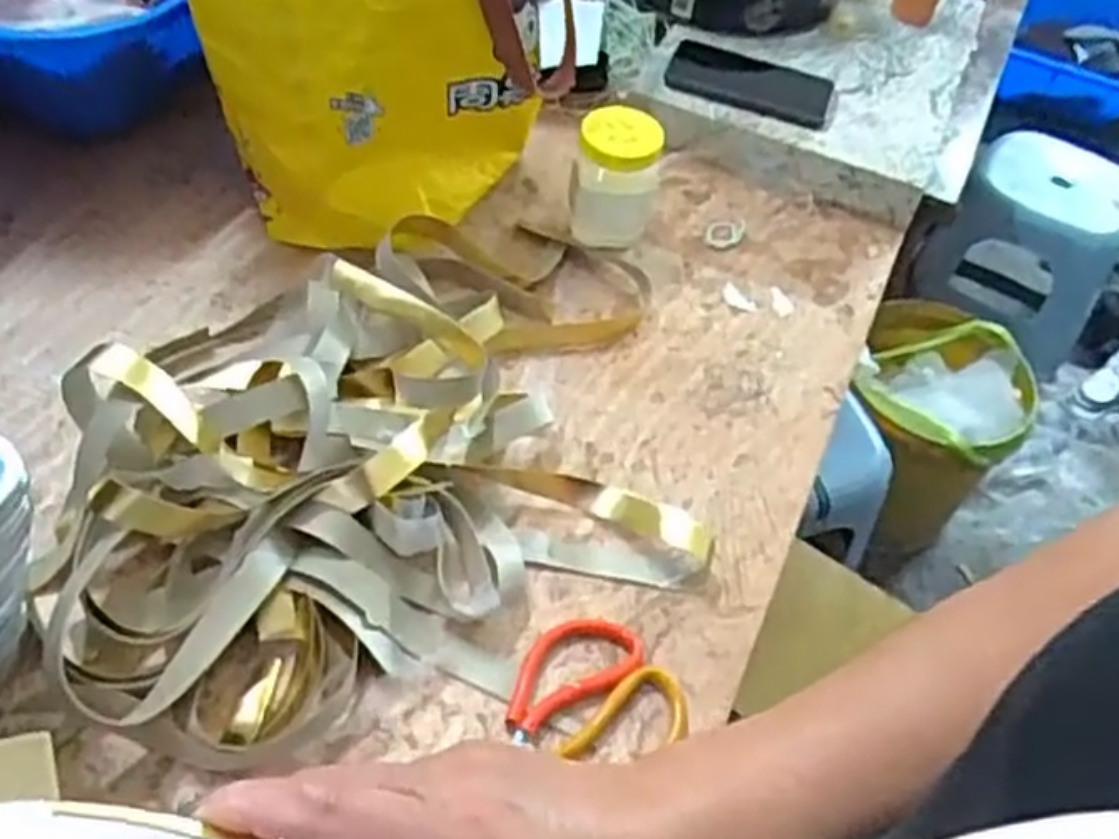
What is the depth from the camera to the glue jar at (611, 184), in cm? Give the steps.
Opposite edges: (627, 105), (603, 249)
True size across the line of sight ≈ 12.9 cm
Apparent size = sqrt((627 - 603)^2 + (249 - 105)^2) = 146 px
Focal length ≈ 1080 px
Depth = focal length * true size / apparent size = 1080 * 12.9 / 146 = 95.4 cm
